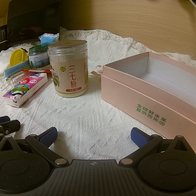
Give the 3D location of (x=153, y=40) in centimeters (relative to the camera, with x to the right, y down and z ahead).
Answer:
(18.9, -19.8, 31.7)

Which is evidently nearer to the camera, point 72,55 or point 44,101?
point 72,55

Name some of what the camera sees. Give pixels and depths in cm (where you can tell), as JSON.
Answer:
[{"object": "dark monitor", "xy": [33, 21], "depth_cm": 37.5}, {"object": "tall clear jar", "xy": [70, 69]}, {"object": "white woven cloth", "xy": [77, 117], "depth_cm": 17.9}]

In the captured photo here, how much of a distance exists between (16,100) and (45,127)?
0.281 feet

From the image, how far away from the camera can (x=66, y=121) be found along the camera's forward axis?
0.173 metres

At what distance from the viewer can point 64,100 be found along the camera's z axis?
0.214 meters

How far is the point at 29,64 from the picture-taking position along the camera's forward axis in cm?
31.5

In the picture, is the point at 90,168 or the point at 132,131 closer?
the point at 90,168

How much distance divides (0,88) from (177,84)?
522 mm

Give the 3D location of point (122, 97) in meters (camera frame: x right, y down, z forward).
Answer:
(0.040, -0.001, 0.179)

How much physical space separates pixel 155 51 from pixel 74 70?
0.299 metres

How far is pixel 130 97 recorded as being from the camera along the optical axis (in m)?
0.167

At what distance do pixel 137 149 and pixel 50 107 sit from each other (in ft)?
0.529

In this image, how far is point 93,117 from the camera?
0.182m

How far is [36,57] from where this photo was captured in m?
0.298

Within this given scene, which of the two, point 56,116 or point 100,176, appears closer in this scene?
point 100,176

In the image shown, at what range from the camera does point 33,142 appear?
7.2 cm

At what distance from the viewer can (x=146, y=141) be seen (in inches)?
3.71
